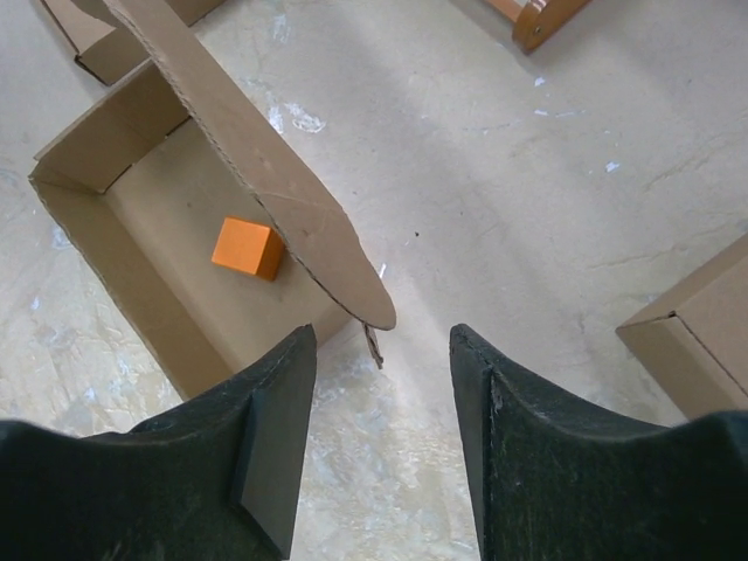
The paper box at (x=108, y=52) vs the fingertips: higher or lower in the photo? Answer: In the photo, the paper box at (x=108, y=52) appears higher than the fingertips.
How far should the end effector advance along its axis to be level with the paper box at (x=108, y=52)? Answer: Approx. 24 centimetres.
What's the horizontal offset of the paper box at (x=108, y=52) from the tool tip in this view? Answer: 19 centimetres to the left or so.
